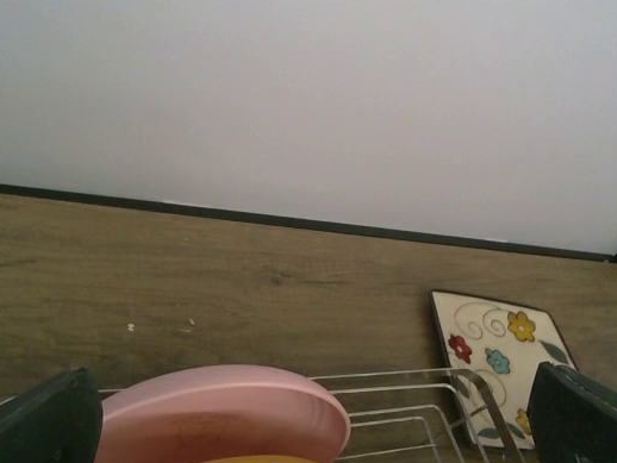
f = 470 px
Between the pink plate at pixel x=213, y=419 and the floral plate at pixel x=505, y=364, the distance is 18 inches.
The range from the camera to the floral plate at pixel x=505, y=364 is 24 inches.
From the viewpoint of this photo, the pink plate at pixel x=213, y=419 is 11 inches away.
